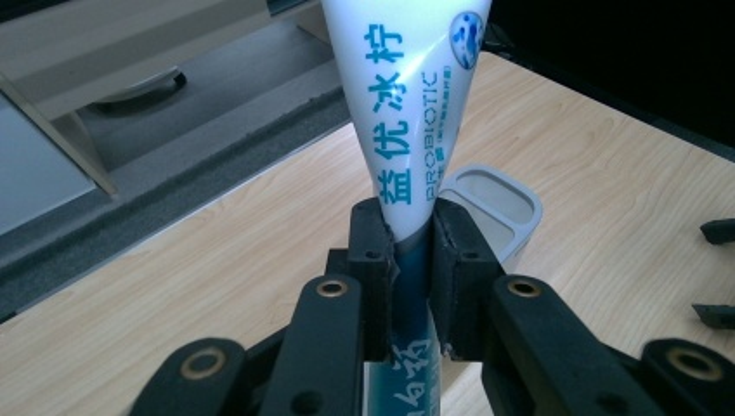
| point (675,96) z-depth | 1.122 m |
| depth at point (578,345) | 0.057 m |
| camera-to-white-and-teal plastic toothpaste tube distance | 0.078 m |
